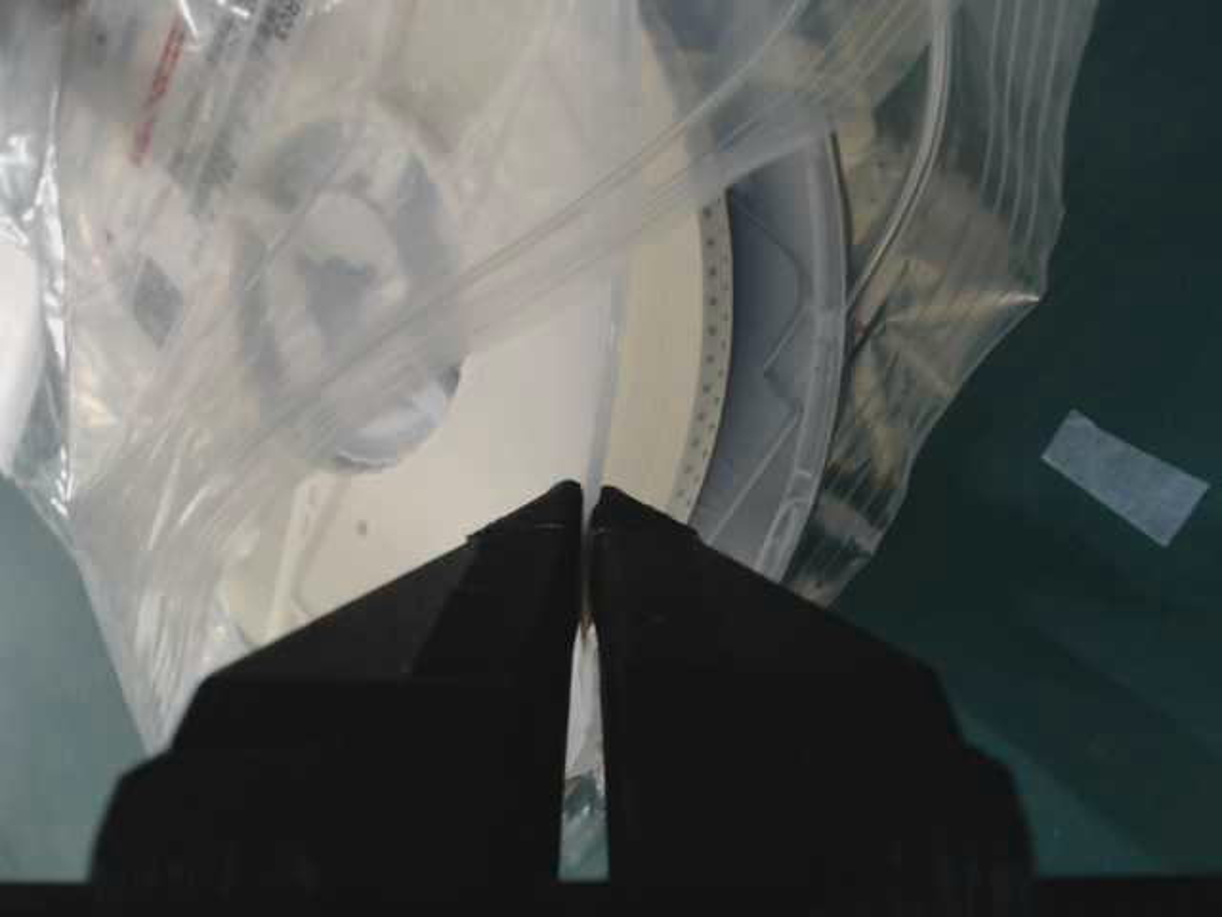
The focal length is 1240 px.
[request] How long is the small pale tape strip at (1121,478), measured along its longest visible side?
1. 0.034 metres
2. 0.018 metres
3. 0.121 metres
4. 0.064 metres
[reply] 2.
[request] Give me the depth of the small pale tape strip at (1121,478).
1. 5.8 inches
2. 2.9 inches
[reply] 1.
